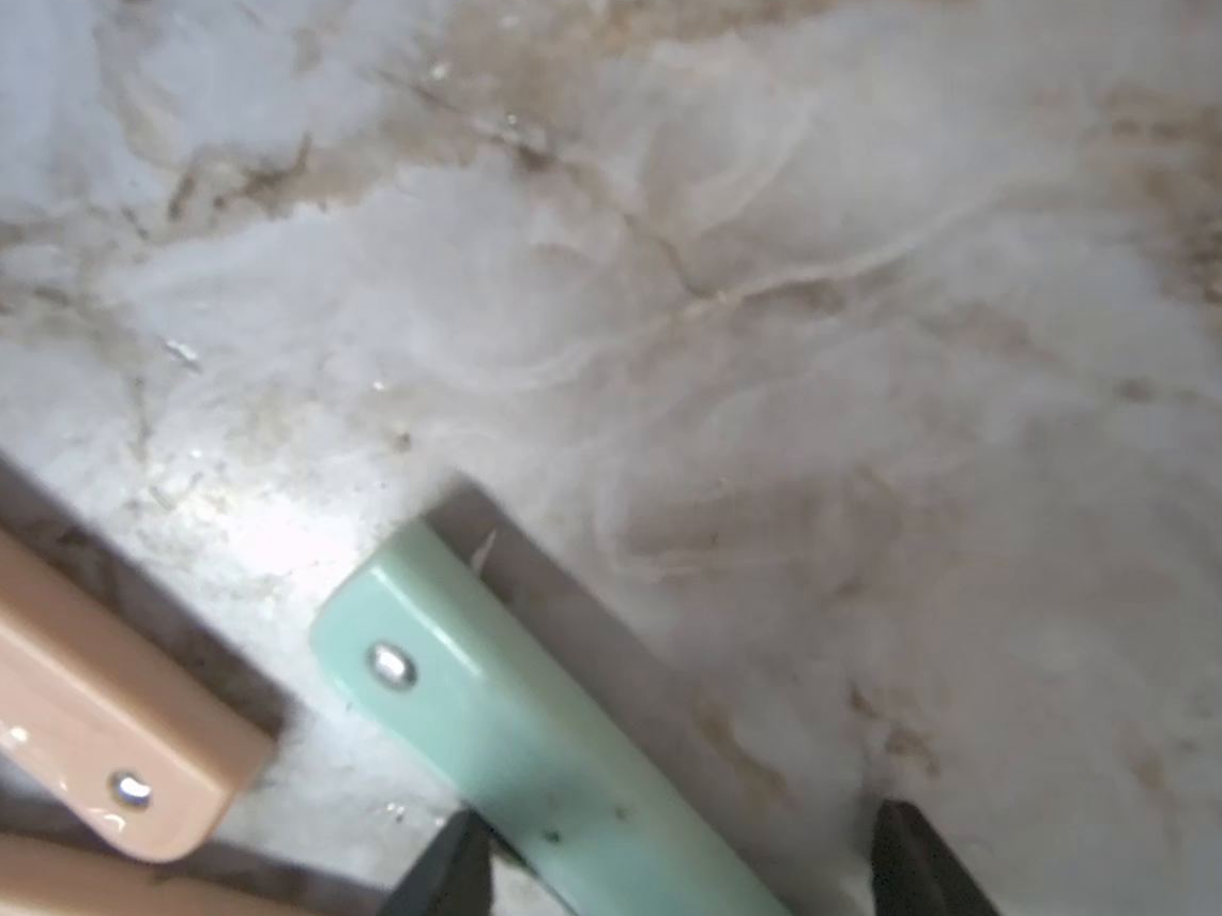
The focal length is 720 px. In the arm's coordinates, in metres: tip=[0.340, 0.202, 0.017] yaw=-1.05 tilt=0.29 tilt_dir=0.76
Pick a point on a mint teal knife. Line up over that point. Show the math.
Mint teal knife: pixel (520, 743)
Going straight down, the gripper lands at: (689, 846)
Gap right in the image ≈ -0.019 m
Gap up in the image ≈ 0.019 m
Image right, in the arm's axes = (cos(yaw), sin(yaw)) = (cos(-1.05), sin(-1.05)) = (0.498, -0.867)
Image up, in the arm's axes = (-sin(yaw), cos(yaw)) = (0.867, 0.498)
Move = gap right × image right + gap up × image up = -0.019 × (0.498, -0.867) + 0.019 × (0.867, 0.498) = (0.007, 0.026) m
Goal = tip + move = (0.340, 0.202) + (0.007, 0.026) = (0.347, 0.228) m
Distance to move = √(0.007² + 0.026²) = 0.027 m
Lined up before the move (within 0.02 m)? 0.027 ≥ 0.02, so no
